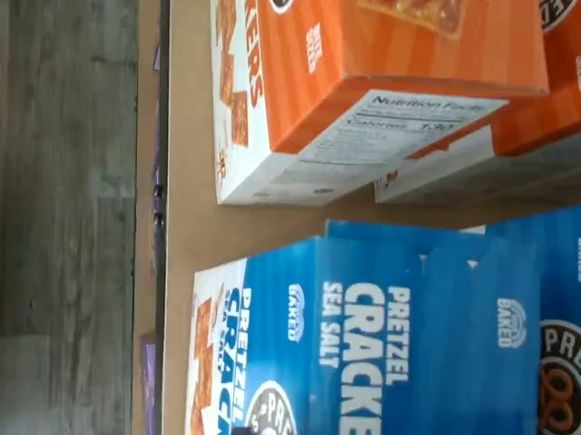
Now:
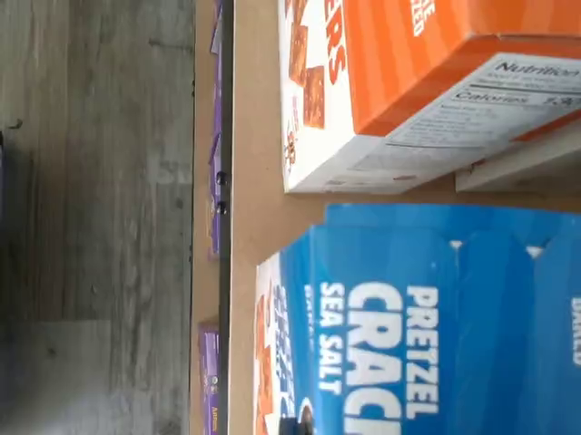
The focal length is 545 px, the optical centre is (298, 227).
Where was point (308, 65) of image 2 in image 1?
[234, 90]
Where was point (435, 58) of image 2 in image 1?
[323, 92]
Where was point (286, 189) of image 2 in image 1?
[218, 201]
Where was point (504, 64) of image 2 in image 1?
[378, 98]
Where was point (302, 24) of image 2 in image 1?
[229, 52]
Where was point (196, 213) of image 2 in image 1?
[139, 227]
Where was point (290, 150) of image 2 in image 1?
[222, 165]
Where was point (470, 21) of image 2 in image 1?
[344, 65]
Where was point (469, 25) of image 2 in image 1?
[344, 68]
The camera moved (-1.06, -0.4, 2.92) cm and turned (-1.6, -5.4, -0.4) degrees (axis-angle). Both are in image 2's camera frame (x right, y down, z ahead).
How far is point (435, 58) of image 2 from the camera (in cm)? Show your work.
Match in image 1: (323, 92)
Lens distortion: small
Corrected for the turn = (323, 92) rotated by (1.6, 5.4, 0.4) degrees = (376, 75)
Parallax in x = 376 - 435 = -59 px
Pixels from centre = 376 - 298 = 78 px
Depth = (focal length · move right - pixels from centre · move ahead) / parallax = (545 · (-1.06) - 78 · 2.92) / (-59) = (-577.7 - 227.76) / (-59) = -805.46 / (-59) = 13.7 cm
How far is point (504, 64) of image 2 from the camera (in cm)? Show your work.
Match in image 1: (378, 98)
Lens distortion: small
Corrected for the turn = (378, 98) rotated by (1.6, 5.4, 0.4) degrees = (433, 80)
Parallax in x = 433 - 504 = -71 px
Pixels from centre = 433 - 298 = 135 px
Depth = (focal length · move right - pixels from centre · move ahead) / parallax = (545 · (-1.06) - 135 · 2.92) / (-71) = (-577.7 - 394.2) / (-71) = -971.9 / (-71) = 13.7 cm
